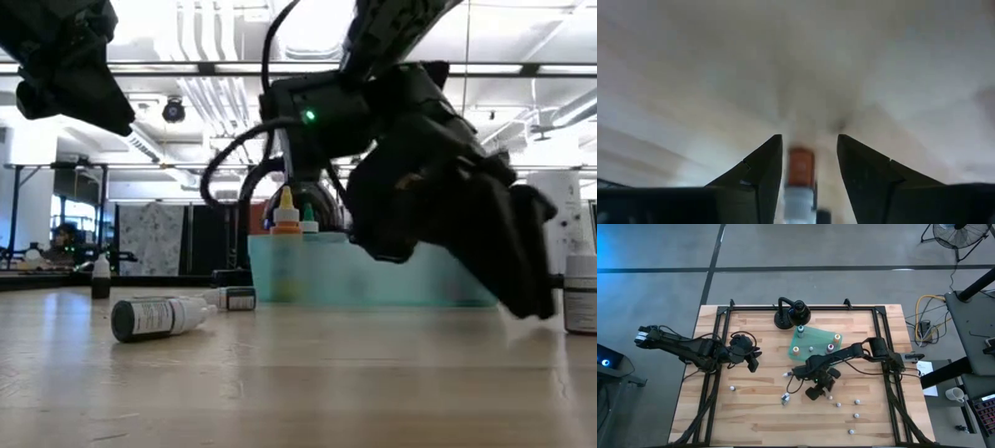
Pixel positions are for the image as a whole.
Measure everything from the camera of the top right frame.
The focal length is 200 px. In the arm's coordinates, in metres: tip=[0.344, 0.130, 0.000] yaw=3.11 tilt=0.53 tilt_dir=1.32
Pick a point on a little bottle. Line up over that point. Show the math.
Little bottle: at (800, 177)
Going straight down, the gripper lands at: (815, 134)
Gap right in the image: about -0.005 m
Gap up in the image: about -0.017 m
Image right, in the arm's axes = (cos(yaw), sin(yaw)) = (cos(3.11), sin(3.11)) = (-1.000, 0.032)
Image up, in the arm's axes = (-sin(yaw), cos(yaw)) = (-0.032, -1.000)
Move = gap right * image right + gap up * image up = -0.005 * (-1.000, 0.032) + (-0.017) * (-0.032, -1.000) = (0.006, 0.017) m
Target = tip + move = (0.344, 0.130) + (0.006, 0.017) = (0.350, 0.147) m
Distance to move = sqrt(0.006^2 + 0.017^2) = 0.018 m
Lined up already (within 0.02 m)? 0.018 < 0.02, so yes
